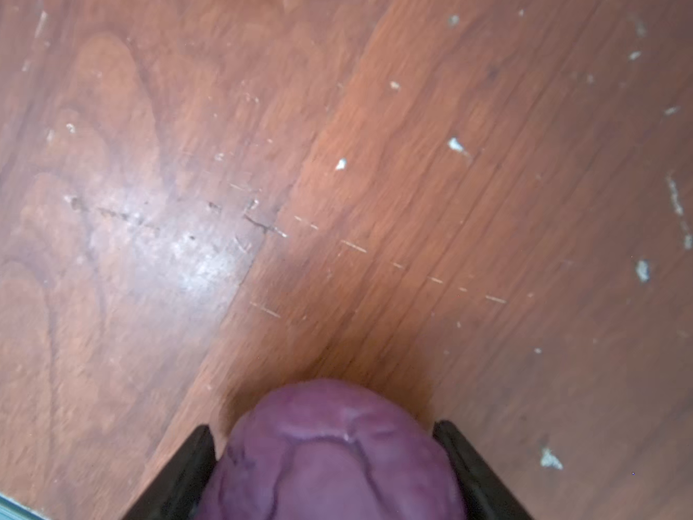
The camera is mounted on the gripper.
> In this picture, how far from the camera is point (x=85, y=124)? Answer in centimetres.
8.3 cm
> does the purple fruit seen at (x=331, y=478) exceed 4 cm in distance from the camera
Yes
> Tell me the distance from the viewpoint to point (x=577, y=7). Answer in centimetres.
8.0 cm
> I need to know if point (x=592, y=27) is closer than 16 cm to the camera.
Yes
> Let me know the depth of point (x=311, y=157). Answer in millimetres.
86 mm
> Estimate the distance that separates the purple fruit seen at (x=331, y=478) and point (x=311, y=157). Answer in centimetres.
6.5 cm
